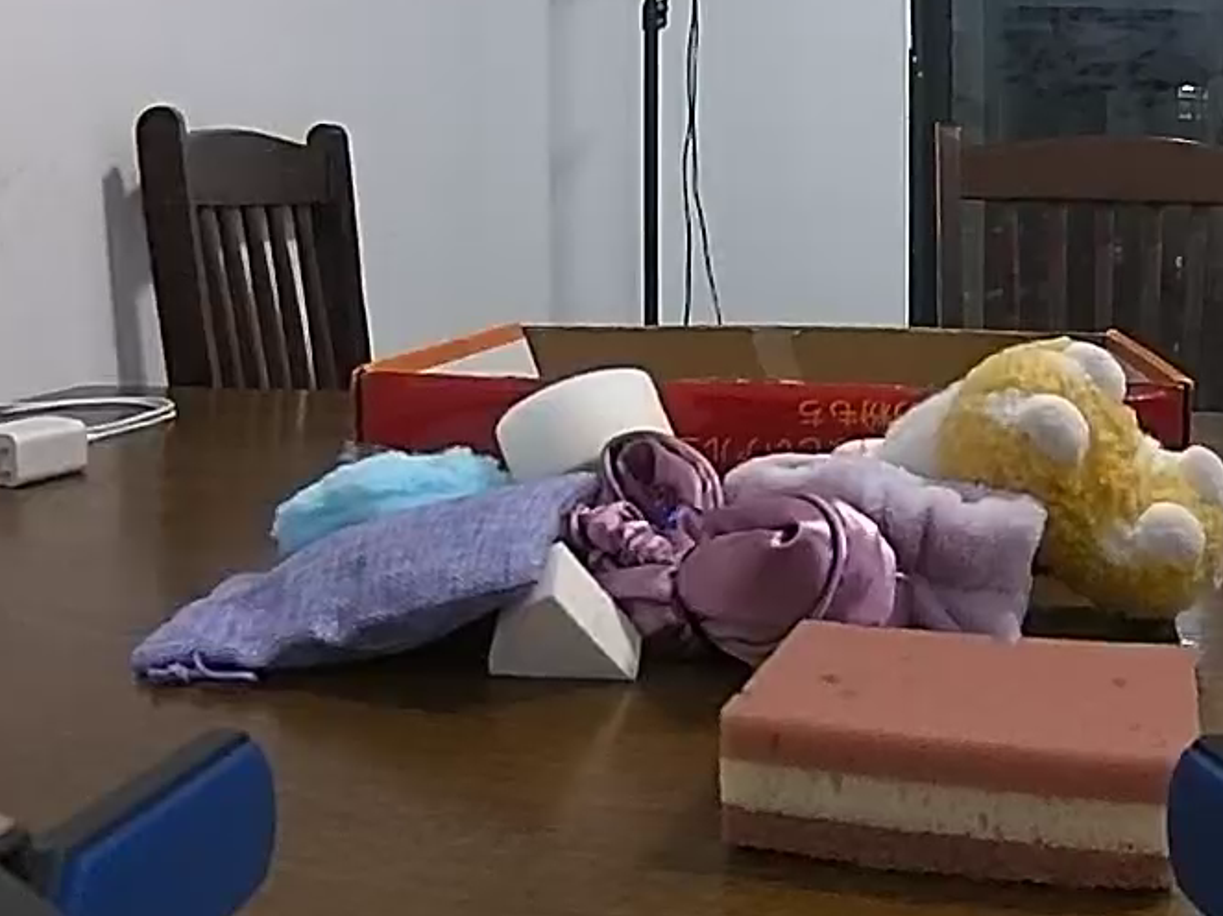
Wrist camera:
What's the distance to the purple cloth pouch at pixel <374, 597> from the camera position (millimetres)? It's about 380 millimetres away.
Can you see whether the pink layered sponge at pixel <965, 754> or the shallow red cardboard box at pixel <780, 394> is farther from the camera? The shallow red cardboard box is the more distant one.
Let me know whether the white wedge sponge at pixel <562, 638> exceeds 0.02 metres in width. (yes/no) yes
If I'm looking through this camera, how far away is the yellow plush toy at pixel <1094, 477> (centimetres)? About 40.8 centimetres.
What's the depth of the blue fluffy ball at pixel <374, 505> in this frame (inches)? Roughly 17.2 inches.
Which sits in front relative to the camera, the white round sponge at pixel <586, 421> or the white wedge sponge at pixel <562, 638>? The white wedge sponge is nearer.
